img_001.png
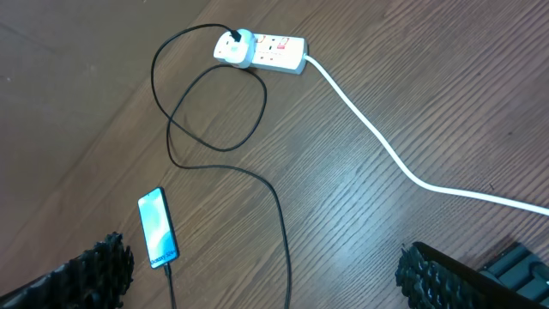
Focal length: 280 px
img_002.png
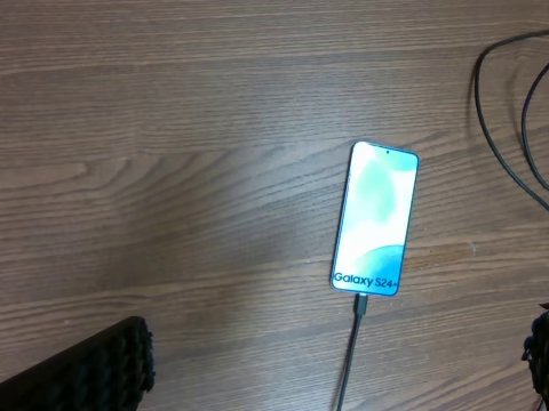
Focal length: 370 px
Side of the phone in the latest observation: right.
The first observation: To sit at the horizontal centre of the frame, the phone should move right.
